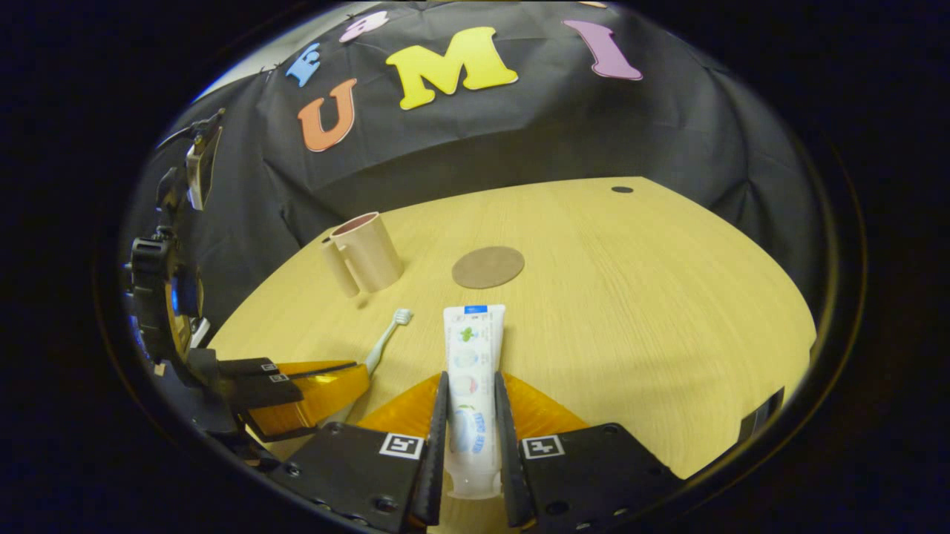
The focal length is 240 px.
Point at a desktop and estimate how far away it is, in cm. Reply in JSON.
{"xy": [631, 311], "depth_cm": 17.5}
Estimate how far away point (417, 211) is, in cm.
62.9
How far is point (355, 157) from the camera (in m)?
0.614
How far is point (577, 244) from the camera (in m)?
0.293
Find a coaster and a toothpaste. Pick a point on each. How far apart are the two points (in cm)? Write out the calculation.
Coaster: pixel (487, 267), depth ≈ 29.6 cm
Toothpaste: pixel (472, 357), depth ≈ 13.5 cm
Gap across the image ≈ 6.8 cm
Depth gap = 29.6 - 13.5 = 16.1 cm
Total distance = √(gap across the image² + depth gap²) = √(6.8² + 16.1²) = 17.5 cm
